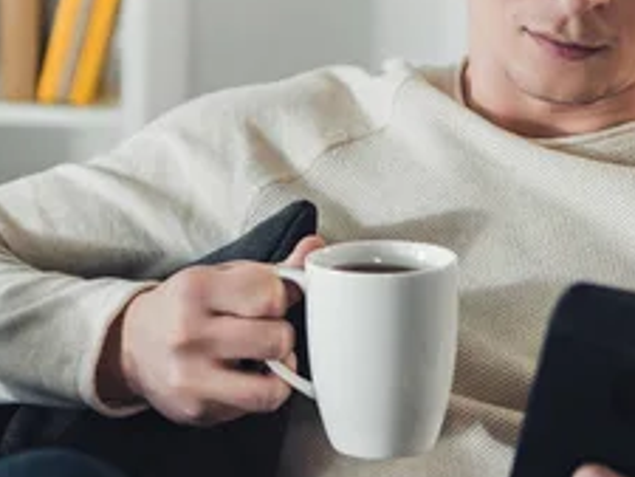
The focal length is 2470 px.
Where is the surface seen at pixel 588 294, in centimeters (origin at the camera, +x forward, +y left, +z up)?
(125, -14, -3)

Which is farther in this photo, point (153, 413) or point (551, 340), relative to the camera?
point (153, 413)

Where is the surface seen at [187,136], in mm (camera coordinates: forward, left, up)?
(1825, 96, 75)

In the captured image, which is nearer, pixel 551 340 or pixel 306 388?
pixel 551 340

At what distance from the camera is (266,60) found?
3339 mm

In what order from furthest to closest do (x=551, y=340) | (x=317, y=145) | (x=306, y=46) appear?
1. (x=306, y=46)
2. (x=317, y=145)
3. (x=551, y=340)

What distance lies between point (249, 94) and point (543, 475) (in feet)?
2.04

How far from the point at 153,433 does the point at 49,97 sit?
1.49m

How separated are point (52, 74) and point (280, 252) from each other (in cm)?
150

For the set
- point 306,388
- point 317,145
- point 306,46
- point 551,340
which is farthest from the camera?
point 306,46

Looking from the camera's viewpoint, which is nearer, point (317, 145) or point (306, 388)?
point (306, 388)

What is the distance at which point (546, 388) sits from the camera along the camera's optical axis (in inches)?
49.6

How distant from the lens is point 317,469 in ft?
5.56

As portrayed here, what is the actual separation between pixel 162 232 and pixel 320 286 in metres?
0.42

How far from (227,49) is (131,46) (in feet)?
1.00

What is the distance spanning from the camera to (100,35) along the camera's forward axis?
3.08m

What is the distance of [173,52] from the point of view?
125 inches

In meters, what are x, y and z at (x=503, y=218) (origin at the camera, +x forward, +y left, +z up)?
(1.74, -0.13, 0.01)

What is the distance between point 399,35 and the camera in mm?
3304

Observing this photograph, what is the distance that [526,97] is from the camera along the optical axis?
1.81 metres

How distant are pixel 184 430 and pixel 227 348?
0.39ft

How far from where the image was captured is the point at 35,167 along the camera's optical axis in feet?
11.5

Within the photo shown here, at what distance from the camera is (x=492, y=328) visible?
1.72m
